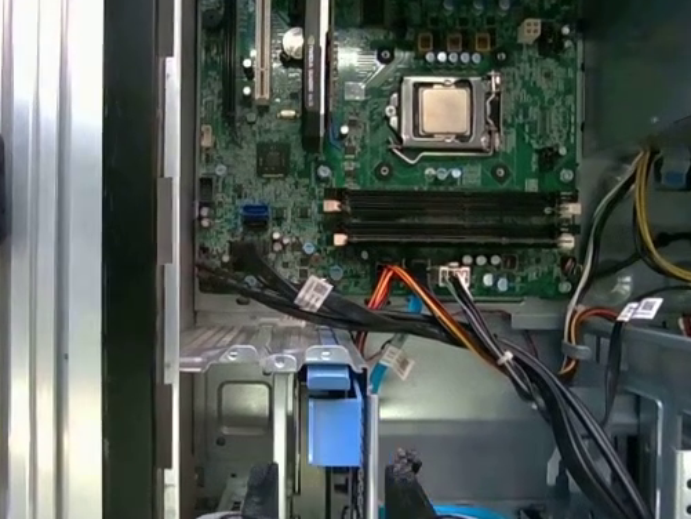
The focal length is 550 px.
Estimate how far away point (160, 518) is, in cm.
20.1
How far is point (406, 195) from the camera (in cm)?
34.5
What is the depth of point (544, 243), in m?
0.346
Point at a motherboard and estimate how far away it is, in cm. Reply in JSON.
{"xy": [391, 75], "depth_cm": 35.0}
